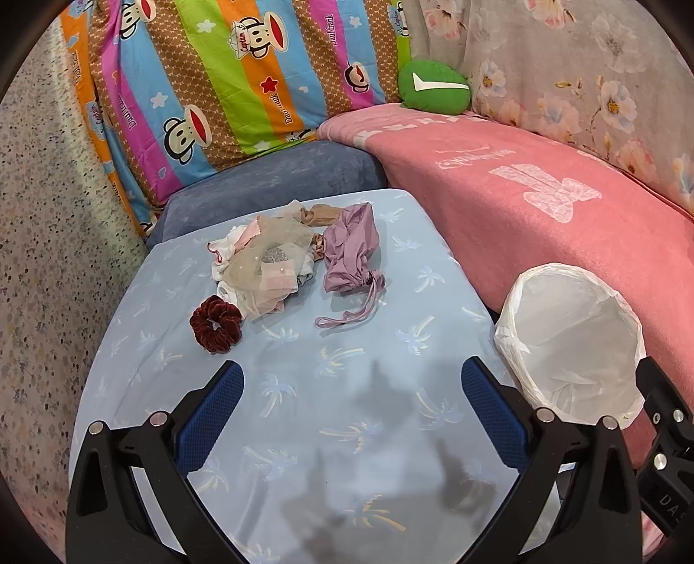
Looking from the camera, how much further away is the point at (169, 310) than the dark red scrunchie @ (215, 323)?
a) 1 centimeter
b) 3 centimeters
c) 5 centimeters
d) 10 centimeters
c)
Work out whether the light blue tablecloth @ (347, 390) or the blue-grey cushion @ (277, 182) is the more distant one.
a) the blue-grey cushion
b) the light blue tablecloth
a)
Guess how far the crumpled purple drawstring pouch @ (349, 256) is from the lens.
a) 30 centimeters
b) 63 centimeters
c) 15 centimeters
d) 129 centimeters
a)
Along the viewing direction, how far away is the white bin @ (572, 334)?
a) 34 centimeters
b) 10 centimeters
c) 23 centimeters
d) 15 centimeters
a)
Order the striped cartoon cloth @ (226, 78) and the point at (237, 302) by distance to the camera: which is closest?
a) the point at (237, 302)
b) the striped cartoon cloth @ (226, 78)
a)
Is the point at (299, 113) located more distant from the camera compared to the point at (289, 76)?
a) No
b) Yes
b)
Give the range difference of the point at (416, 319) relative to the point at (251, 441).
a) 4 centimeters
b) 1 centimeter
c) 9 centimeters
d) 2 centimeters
c)
